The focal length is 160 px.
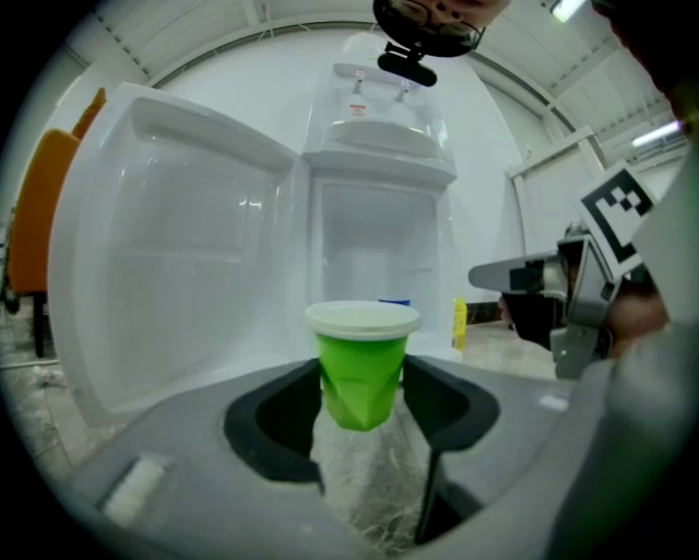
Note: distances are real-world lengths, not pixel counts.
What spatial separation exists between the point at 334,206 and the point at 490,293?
0.669 metres

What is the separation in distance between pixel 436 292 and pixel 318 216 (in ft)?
0.839

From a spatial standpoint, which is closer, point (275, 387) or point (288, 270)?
point (275, 387)

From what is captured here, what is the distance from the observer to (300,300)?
233 millimetres

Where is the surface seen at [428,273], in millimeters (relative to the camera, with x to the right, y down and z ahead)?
(151, -8, 318)

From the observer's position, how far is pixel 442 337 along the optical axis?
289 millimetres

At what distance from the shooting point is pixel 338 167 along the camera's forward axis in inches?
10.18

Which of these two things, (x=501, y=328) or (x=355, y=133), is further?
(x=501, y=328)

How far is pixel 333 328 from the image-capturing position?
3.54 inches

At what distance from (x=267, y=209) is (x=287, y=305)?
14.4cm

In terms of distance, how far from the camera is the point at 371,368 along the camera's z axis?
0.093 metres

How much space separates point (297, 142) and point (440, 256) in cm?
32.1

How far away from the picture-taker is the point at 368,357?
9.2cm

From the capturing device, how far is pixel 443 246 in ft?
0.955

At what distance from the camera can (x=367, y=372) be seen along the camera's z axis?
93 mm

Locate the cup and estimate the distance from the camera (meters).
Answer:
(360, 377), 0.094 meters

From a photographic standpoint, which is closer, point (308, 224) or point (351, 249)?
point (308, 224)

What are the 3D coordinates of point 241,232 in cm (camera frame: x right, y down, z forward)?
(-15.2, -6.2, 19.4)
